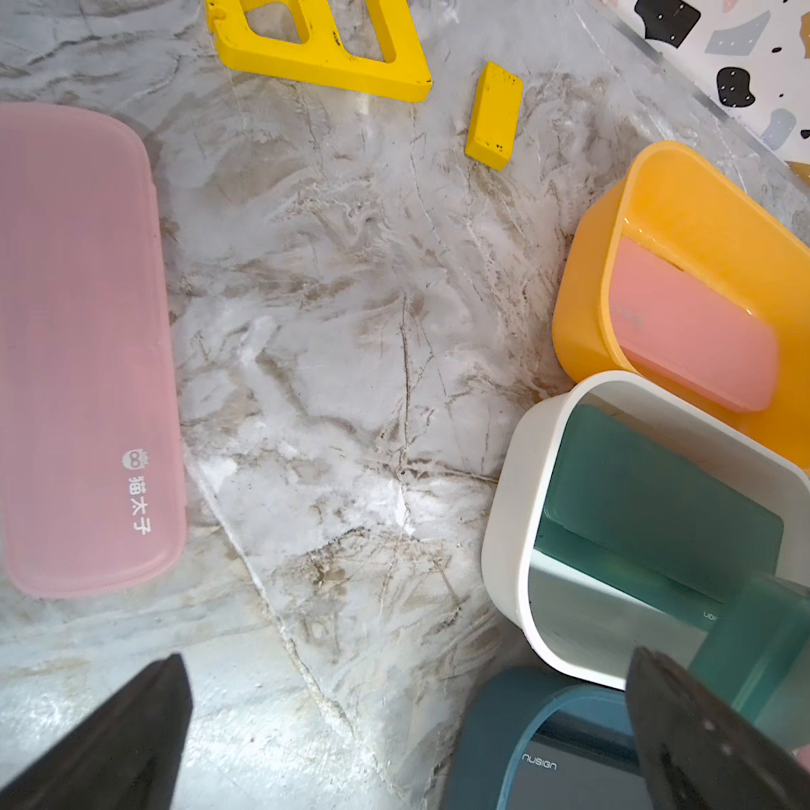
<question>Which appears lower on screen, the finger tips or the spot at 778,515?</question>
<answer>the finger tips</answer>
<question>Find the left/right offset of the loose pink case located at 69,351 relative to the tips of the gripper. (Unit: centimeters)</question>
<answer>15.9 cm left</answer>
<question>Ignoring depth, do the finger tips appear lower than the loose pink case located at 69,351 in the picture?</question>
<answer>yes</answer>
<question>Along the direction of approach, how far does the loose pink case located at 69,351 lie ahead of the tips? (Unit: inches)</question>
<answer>5.6 in</answer>
